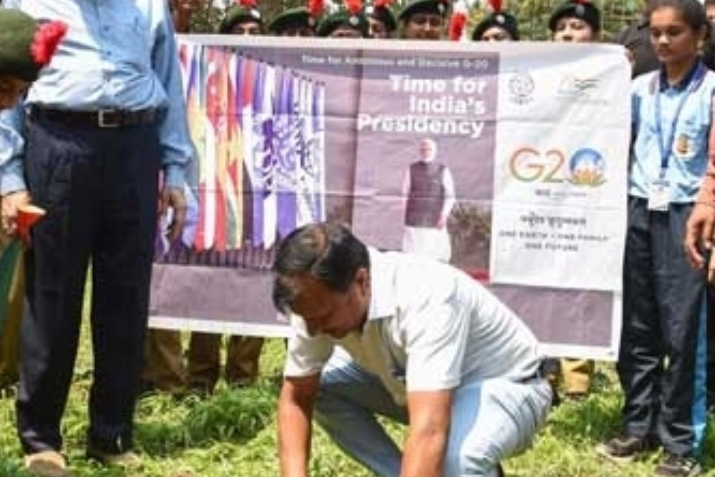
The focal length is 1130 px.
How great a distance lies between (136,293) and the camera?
14.8 feet

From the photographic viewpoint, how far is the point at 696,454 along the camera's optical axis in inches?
182

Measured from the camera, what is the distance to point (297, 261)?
309 cm

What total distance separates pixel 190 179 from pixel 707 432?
2.46 metres

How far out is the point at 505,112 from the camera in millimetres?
5323

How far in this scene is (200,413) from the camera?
4.94m

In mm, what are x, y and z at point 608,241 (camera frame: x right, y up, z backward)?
(1127, -11, -5160)

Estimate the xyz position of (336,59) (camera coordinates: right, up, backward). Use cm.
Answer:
(-11, 88, -550)

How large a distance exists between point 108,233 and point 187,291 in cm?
120

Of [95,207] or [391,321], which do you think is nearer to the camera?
[391,321]

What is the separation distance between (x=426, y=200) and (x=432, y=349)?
2.26 meters

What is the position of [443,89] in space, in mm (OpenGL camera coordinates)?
(408, 713, -5392)

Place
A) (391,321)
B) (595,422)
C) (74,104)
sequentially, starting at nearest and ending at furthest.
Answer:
(391,321) < (74,104) < (595,422)

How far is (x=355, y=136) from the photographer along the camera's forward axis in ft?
18.1

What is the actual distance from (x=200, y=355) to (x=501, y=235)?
1678 mm

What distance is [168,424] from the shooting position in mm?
4918

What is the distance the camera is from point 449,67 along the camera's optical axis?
5.37m

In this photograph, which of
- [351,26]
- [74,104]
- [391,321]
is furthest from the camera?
[351,26]

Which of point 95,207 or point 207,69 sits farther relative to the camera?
point 207,69

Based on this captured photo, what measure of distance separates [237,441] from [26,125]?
1.56 metres

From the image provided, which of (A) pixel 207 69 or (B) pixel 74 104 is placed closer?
(B) pixel 74 104

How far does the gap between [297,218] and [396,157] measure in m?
0.57

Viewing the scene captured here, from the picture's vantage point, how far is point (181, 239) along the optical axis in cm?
560
